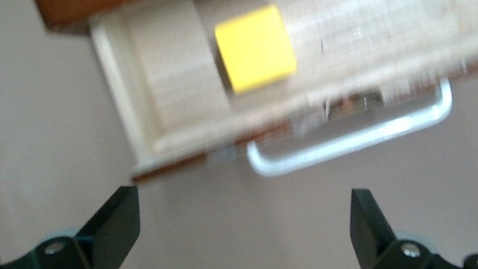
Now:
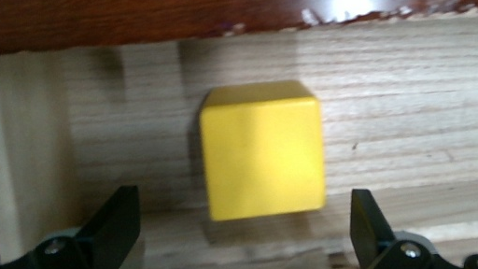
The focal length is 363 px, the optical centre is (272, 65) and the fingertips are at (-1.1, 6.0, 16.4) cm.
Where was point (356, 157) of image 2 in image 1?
[324, 53]
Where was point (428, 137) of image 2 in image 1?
[369, 29]
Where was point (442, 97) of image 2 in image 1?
[370, 0]
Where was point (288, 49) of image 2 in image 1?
out of view
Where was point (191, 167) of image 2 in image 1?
[219, 76]
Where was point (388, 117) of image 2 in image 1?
[338, 21]
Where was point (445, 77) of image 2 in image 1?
out of view
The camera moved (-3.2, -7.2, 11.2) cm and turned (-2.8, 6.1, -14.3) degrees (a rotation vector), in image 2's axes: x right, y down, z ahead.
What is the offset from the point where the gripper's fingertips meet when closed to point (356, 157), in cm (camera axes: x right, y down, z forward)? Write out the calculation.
Match in image 1: (324, 53)
Lens distortion: small
Corrected for the turn = (324, 53) rotated by (2.8, -6.1, 14.3) degrees = (289, 44)
Parallax in y = 44 - 157 = -113 px
Pixels from centre = 44 - 65 = -21 px
Depth = (focal length · move down - pixels from centre · move ahead) / parallax = (363 · (-7.2) - (-21) · 11.2) / (-113) = (-2613.6 - (-235.2)) / (-113) = -2378.4 / (-113) = 21.0 cm
Right of the camera = (x - centre x) · depth / focal length = (356 - 272) · 21.0 / 363 = 4.9 cm
Down from the camera = (y - centre y) · depth / focal length = (157 - 65) · 21.0 / 363 = 5.3 cm
Offset = (right, down, depth) - fingertips = (4.9, 5.3, 21.0) - (-1.1, 6.0, 16.4) = (6.0, -0.7, 4.6) cm
Between the fingers? no
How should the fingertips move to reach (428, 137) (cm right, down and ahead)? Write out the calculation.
Match in image 1: (369, 29)
Lens distortion: small
Corrected for the turn = (369, 29) rotated by (2.8, -6.1, 14.3) degrees = (337, 32)
Parallax in y = 32 - 137 = -105 px
Pixels from centre = 32 - 65 = -33 px
Depth = (focal length · move down - pixels from centre · move ahead) / parallax = (363 · (-7.2) - (-33) · 11.2) / (-105) = (-2613.6 - (-369.6)) / (-105) = -2244 / (-105) = 21.4 cm
Right of the camera = (x - centre x) · depth / focal length = (428 - 272) · 21.4 / 363 = 9.2 cm
Down from the camera = (y - centre y) · depth / focal length = (137 - 65) · 21.4 / 363 = 4.2 cm
Offset = (right, down, depth) - fingertips = (9.2, 4.2, 21.4) - (-1.1, 6.0, 16.4) = (10.3, -1.8, 5.0) cm
Between the fingers? no
